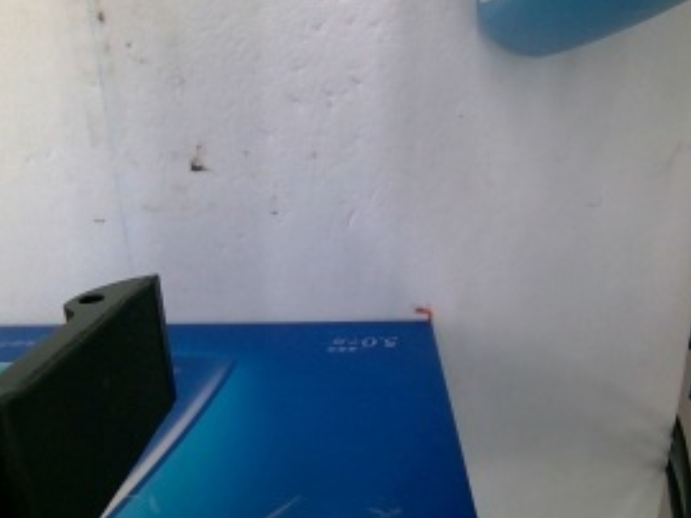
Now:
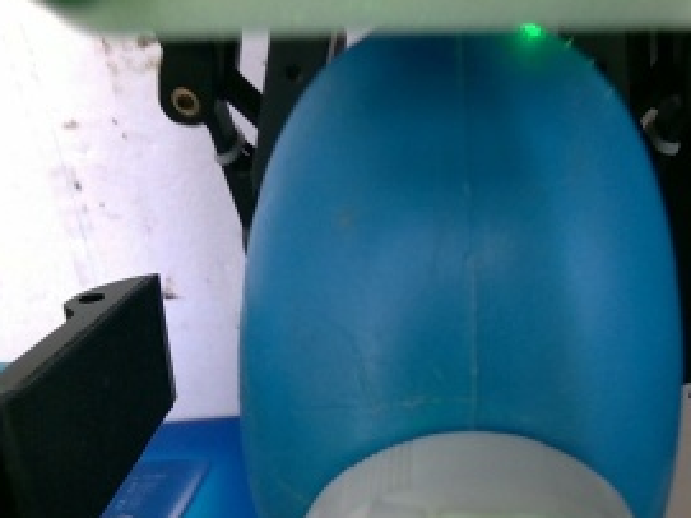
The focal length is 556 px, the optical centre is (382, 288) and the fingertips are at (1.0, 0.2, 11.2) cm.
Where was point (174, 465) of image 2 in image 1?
[193, 360]
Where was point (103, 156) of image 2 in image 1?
out of view
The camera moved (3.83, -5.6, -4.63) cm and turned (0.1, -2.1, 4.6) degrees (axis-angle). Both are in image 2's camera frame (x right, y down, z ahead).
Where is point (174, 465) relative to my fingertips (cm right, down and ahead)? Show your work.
Match in image 1: (193, 360)
Lens distortion: small
Corrected for the turn = (193, 360) rotated by (-0.1, 2.1, -4.6) degrees = (222, 374)
Parallax in y = 374 − 465 = -91 px
Pixels from centre = 374 − 288 = 86 px
Depth = (focal length × move down − pixels from centre × move ahead) ÷ parallax = (556 × (-5.6) − 86 × (-4.63)) ÷ (-91) = (-3113.6 − (-398.18)) ÷ (-91) = -2715.42 ÷ (-91) = 29.8 cm
Right of the camera ≈ -11.3 cm
Down from the camera ≈ 9.6 cm
From the fingertips = (right, down, depth) − fingertips = (-11.3, 9.6, 29.8) − (1.0, 0.2, 11.2) = (-12.3, 9.4, 18.6) cm
Between the fingers? no
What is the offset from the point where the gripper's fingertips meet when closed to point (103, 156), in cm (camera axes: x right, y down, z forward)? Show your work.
Match in image 1: out of view, so can't triangulate
Depth ≈ 29.4 cm
Right of the camera = (x − centre x) × depth ÷ focal length = (103 − 382) × 29.4 ÷ 556 = -14.8 cm
Down from the camera = (y − centre y) × depth ÷ focal length = (156 − 288) × 29.4 ÷ 556 = -7.0 cm
From the fingertips = (right, down, depth) − fingertips = (-14.8, -7.0, 29.4) − (1.0, 0.2, 11.2) = (-15.8, -7.2, 18.2) cm
Between the fingers? no
